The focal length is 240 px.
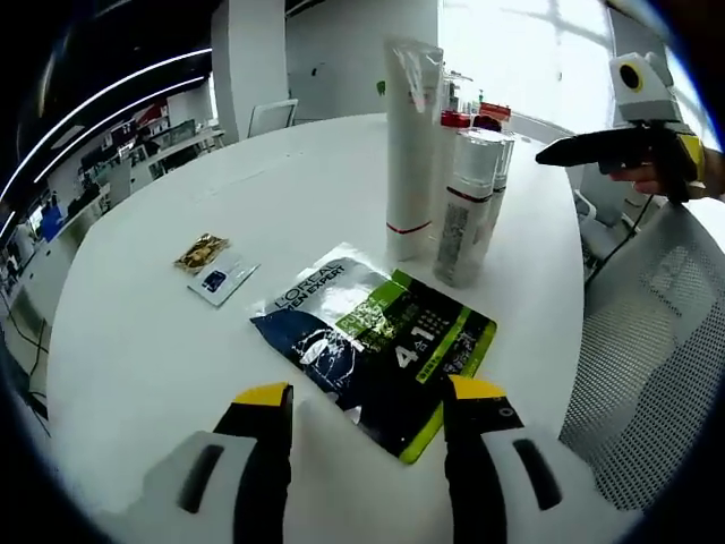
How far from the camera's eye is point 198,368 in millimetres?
136

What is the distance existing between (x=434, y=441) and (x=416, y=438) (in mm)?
11

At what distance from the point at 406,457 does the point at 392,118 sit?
20.9 cm

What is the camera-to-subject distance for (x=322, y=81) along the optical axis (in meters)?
2.399

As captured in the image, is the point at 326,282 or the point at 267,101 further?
the point at 267,101

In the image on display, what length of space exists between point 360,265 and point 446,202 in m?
0.094

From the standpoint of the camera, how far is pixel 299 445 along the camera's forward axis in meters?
0.106

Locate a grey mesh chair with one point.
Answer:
(663, 340)

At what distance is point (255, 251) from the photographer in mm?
237

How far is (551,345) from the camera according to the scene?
0.147 metres

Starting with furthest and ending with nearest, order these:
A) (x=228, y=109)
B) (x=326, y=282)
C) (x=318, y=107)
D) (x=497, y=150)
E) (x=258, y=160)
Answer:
(x=318, y=107) → (x=228, y=109) → (x=258, y=160) → (x=326, y=282) → (x=497, y=150)

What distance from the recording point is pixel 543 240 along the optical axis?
9.97 inches

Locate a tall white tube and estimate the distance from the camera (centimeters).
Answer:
(410,147), 15.1 centimeters

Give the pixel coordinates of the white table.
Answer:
(147, 351)

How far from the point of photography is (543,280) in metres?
0.200

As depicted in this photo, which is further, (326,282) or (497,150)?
(326,282)

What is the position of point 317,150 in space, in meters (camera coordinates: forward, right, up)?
(0.538, -0.127, 0.303)

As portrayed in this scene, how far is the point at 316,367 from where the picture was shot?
0.141 m

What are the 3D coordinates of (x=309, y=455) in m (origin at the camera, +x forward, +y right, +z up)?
(0.103, -0.033, -0.103)

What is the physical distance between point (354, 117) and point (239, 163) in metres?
0.814

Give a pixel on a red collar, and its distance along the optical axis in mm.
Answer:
(455, 118), 161 mm
